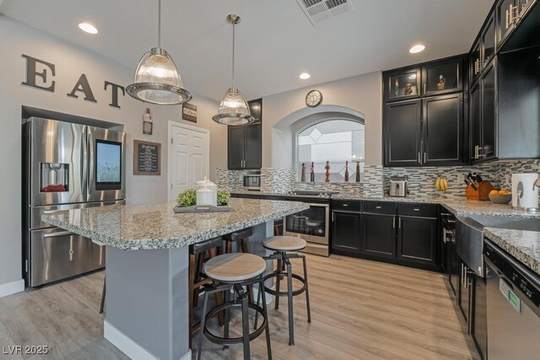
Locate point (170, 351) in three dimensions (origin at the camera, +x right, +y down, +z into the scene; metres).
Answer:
(-0.54, 0.93, 1.33)

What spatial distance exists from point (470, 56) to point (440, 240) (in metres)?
2.24

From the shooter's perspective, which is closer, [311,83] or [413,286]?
[413,286]

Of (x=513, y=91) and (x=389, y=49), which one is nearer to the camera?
(x=513, y=91)

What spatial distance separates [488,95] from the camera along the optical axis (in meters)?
2.31

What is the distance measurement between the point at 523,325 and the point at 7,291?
3829 millimetres

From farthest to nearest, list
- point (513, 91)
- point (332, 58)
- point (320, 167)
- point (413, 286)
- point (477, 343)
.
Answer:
point (320, 167)
point (332, 58)
point (413, 286)
point (513, 91)
point (477, 343)

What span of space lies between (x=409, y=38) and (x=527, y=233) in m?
2.36

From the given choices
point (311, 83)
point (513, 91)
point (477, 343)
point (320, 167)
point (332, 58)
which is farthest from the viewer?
point (320, 167)

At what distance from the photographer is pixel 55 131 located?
8.47ft

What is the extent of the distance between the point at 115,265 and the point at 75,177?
171 cm

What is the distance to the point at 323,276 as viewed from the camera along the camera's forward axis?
291 centimetres

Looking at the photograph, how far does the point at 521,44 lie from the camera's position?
192cm

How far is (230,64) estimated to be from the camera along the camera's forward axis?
3.38 m

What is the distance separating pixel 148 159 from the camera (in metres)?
3.67

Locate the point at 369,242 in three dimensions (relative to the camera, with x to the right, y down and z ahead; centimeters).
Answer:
(137, 86, 341)

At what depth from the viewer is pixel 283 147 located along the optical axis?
16.0 feet

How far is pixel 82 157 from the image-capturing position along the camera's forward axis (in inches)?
110

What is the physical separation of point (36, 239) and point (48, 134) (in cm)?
108

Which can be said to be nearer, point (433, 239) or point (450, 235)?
point (450, 235)

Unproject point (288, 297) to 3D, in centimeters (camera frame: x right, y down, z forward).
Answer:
(13, 82, 171)

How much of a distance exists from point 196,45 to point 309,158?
290 centimetres

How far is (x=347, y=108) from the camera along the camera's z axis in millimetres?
3861
